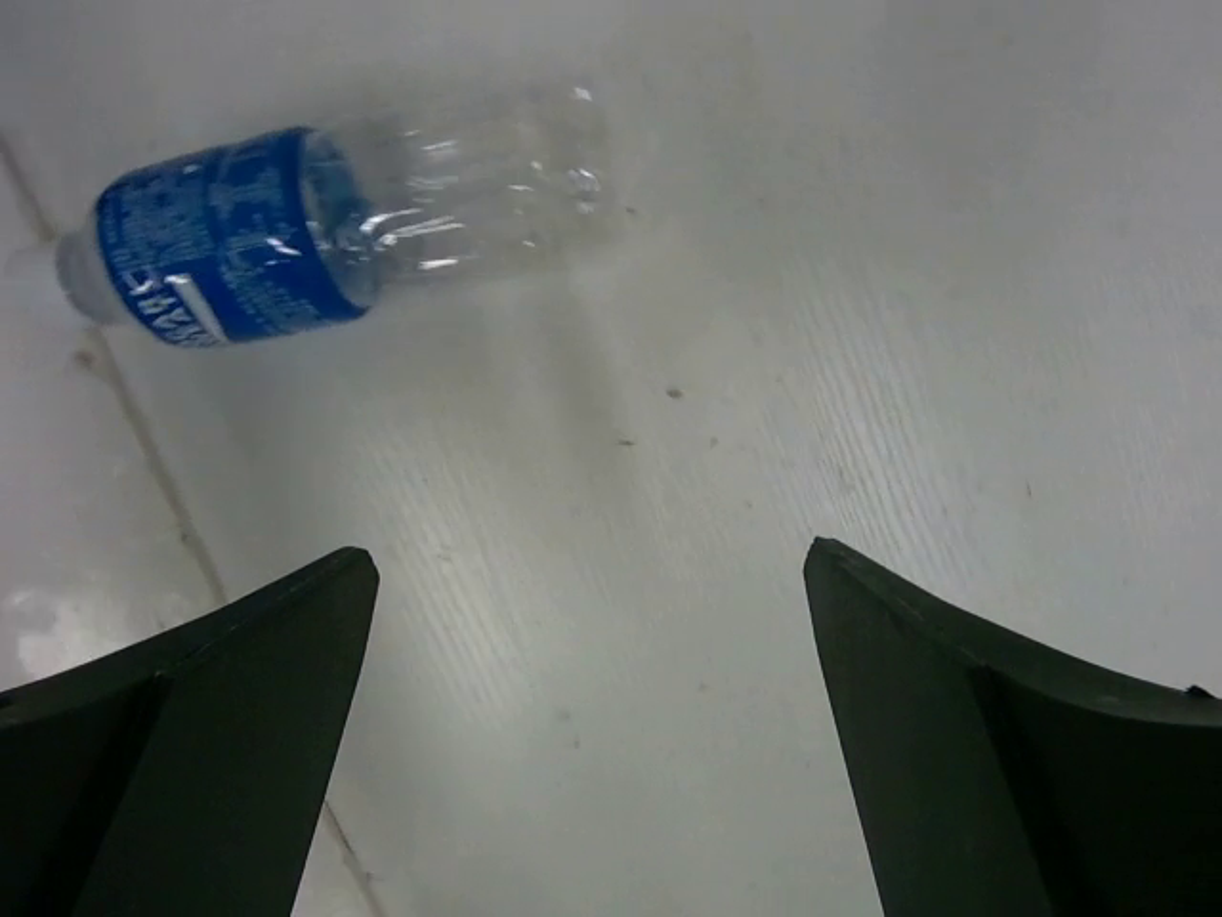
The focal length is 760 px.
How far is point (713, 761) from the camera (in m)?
0.322
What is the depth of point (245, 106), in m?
0.279
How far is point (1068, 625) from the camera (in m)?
0.308
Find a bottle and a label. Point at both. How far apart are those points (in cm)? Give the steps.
Bottle: pixel (291, 230), depth ~ 22.9 cm
Label: pixel (205, 239), depth ~ 22.9 cm
Offset in the image plane ~ 2.7 cm
Depth offset = 22.9 - 22.9 = 0.0 cm
Total distance = sqrt(offset in the image plane**2 + depth offset**2) = sqrt(2.7**2 + 0.0**2) = 2.7 cm
